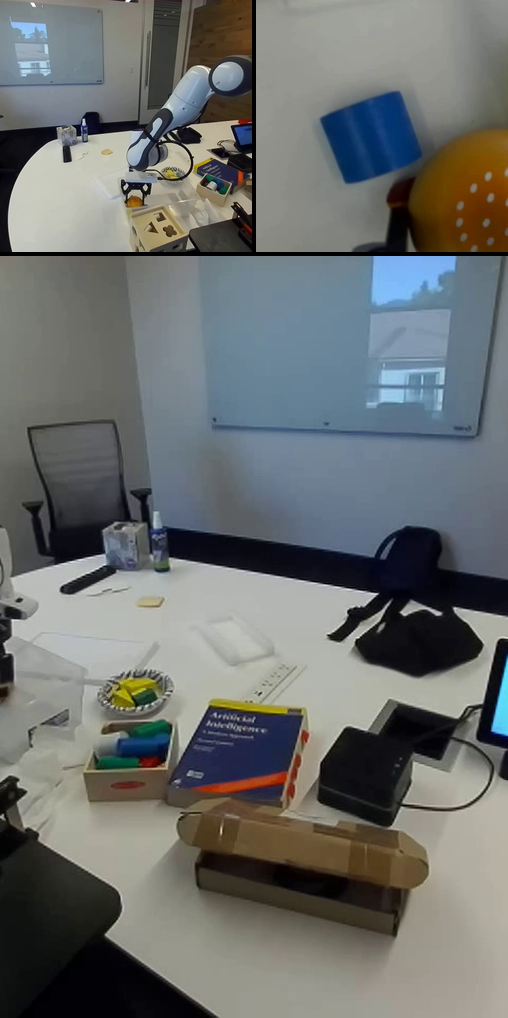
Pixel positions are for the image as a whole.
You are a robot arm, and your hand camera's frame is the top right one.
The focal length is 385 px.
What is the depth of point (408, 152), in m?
0.151
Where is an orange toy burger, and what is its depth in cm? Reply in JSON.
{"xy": [497, 172], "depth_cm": 14.2}
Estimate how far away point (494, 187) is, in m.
0.142
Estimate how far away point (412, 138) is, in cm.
15.3
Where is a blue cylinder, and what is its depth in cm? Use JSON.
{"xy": [372, 137], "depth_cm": 14.4}
